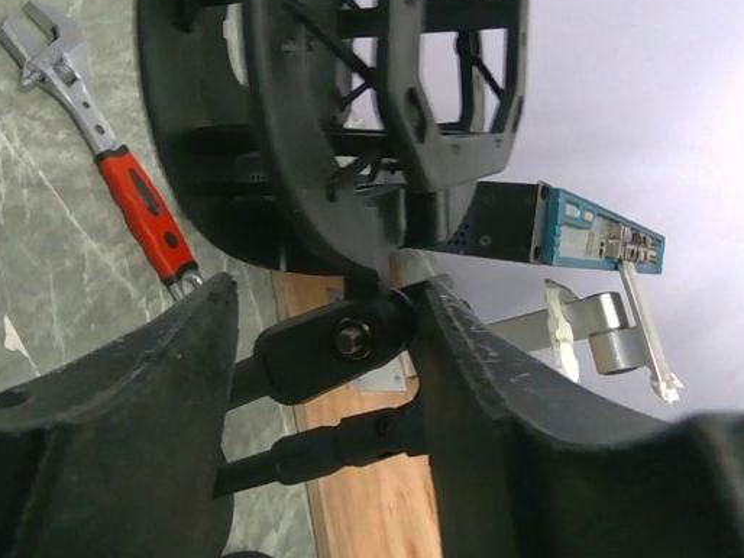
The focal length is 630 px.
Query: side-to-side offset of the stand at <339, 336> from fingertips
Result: right 0.3 centimeters
